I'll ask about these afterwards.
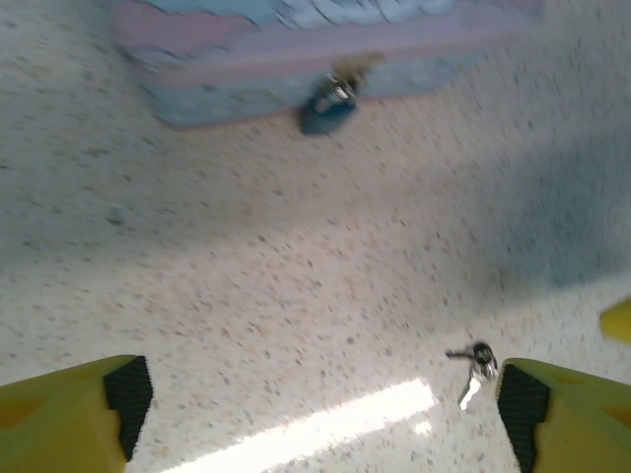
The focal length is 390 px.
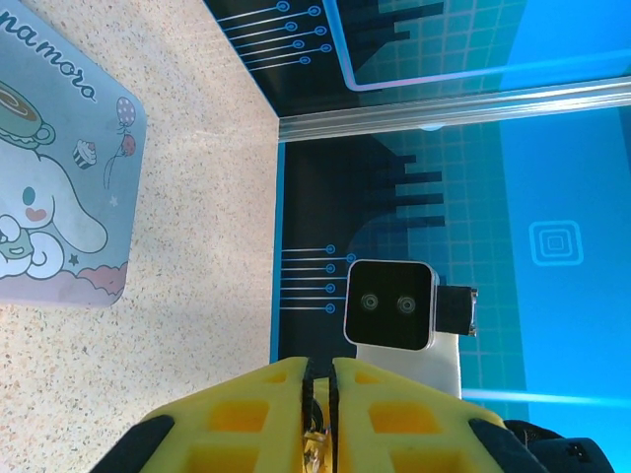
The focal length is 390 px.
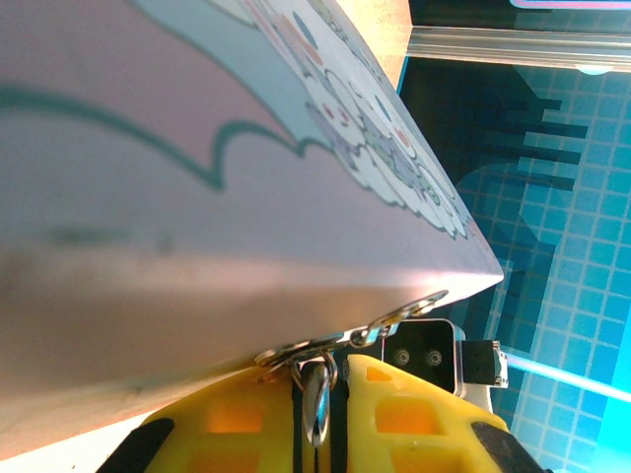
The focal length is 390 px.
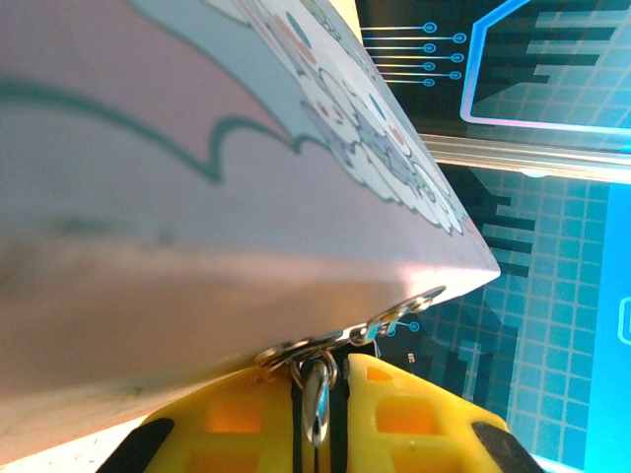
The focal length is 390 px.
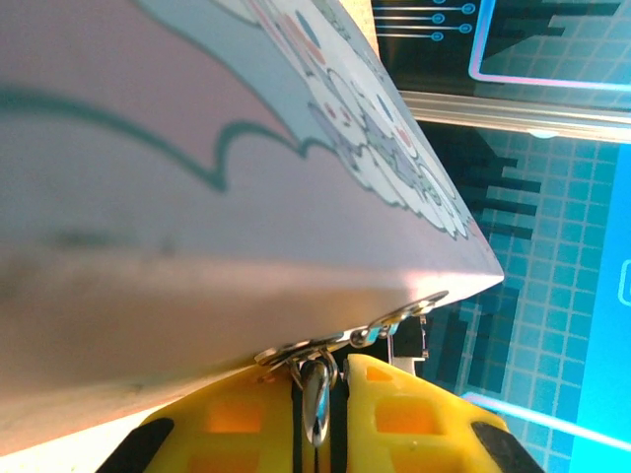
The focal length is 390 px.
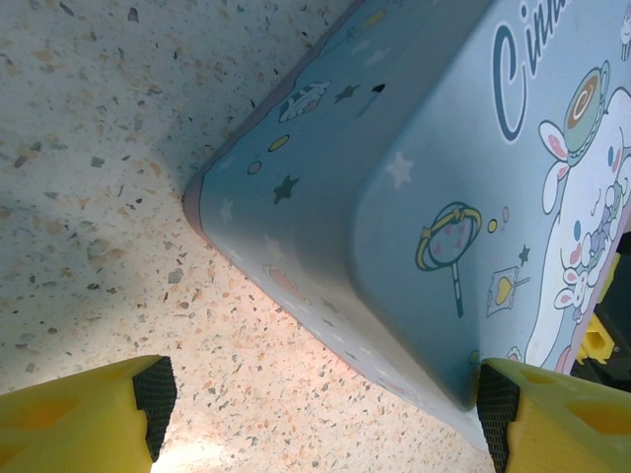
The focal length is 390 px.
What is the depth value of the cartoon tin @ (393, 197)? Around 6.5 centimetres.
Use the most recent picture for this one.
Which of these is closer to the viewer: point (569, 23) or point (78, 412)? Point (78, 412) is in front.
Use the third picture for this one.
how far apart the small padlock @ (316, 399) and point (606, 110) 73.1 centimetres
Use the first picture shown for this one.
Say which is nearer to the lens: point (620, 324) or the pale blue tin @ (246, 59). The nearer one is the pale blue tin @ (246, 59).
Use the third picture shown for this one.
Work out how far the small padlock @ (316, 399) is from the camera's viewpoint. Roughly 6.4 centimetres.
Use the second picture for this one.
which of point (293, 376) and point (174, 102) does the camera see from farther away The more distant is point (174, 102).
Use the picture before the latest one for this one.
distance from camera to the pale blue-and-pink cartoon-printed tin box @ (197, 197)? Its depth is about 4.2 centimetres.
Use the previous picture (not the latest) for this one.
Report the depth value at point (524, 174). It's about 68.3 centimetres away.
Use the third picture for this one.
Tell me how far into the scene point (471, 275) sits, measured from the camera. It's roughly 10.9 centimetres from the lens.
